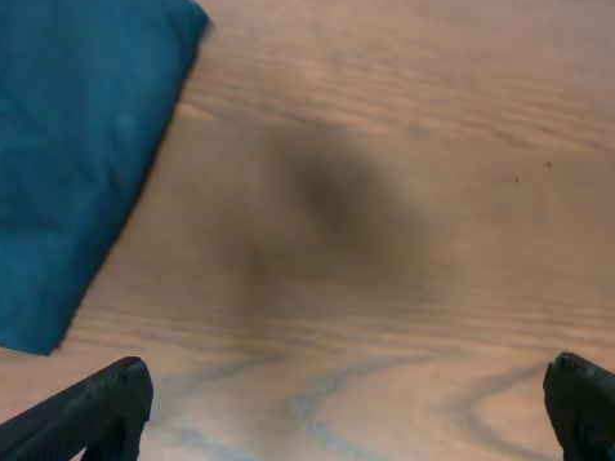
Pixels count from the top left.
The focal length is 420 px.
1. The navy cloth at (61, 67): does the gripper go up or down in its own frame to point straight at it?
up
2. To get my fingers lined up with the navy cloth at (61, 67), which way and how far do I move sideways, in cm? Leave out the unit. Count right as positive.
-19.7
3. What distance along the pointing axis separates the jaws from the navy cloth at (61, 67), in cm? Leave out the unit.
23.3
